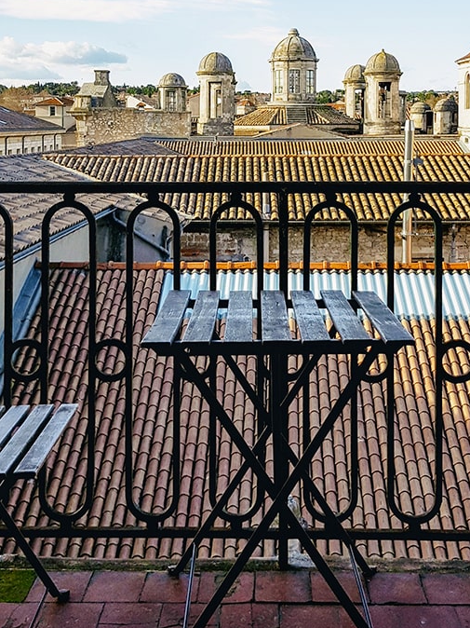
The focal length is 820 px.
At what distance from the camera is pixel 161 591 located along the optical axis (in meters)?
2.74

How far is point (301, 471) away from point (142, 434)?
761 cm

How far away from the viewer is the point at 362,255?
922 inches

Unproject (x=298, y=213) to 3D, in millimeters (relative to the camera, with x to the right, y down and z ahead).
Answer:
(1639, -2591, 21208)

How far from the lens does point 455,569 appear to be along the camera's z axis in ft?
9.25

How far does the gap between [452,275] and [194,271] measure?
3926 millimetres

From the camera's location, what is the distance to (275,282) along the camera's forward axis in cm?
1123

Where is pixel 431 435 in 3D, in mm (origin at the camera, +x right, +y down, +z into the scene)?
(2343, 1446, 9826)

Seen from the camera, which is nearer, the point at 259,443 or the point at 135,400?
the point at 259,443

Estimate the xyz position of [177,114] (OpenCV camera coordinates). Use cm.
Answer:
(-352, -1218, 4998)

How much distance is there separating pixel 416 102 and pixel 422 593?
59.6 meters

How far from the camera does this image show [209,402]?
2.22 m

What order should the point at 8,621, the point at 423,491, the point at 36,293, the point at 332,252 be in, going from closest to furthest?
the point at 8,621 < the point at 423,491 < the point at 36,293 < the point at 332,252

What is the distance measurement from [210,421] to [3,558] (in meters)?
0.90

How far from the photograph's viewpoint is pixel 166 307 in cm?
262

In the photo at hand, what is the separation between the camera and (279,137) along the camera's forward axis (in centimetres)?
4388

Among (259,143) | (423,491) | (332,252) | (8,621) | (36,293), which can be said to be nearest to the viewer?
(8,621)

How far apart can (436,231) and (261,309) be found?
76 cm

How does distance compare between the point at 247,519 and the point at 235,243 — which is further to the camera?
the point at 235,243

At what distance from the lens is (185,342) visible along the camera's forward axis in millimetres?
2112

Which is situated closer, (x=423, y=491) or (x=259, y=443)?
(x=259, y=443)

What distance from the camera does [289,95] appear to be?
176 ft

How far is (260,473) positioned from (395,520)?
271 inches
